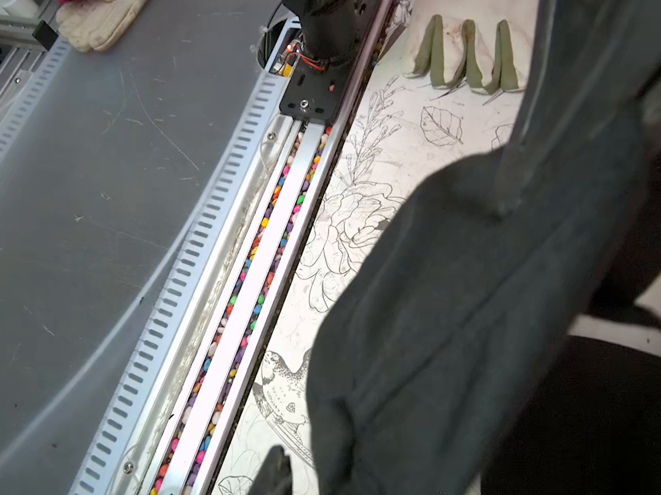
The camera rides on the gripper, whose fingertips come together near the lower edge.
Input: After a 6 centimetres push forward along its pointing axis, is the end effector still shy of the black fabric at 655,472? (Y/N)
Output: Y
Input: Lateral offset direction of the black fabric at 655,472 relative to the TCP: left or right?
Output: For the black fabric at 655,472, it's right.
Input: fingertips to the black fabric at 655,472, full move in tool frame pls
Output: It's 19.7 centimetres to the right, 10.5 centimetres down and 7.3 centimetres forward in the gripper's frame.
